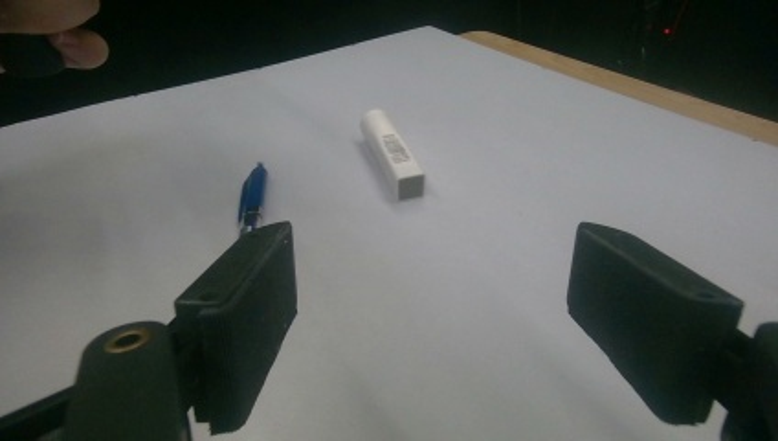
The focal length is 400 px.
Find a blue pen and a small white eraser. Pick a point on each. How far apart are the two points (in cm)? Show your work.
Blue pen: pixel (252, 193), depth ≈ 25.6 cm
Small white eraser: pixel (404, 173), depth ≈ 25.2 cm
Difference across the image ≈ 9.9 cm
Depth difference = 25.6 - 25.2 = 0.4 cm
Straight-line distance = √(difference across the image² + depth difference²) = √(9.9² + 0.4²) = 9.9 cm
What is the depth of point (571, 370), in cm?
17.1
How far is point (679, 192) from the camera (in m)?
0.263
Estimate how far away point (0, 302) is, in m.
0.204
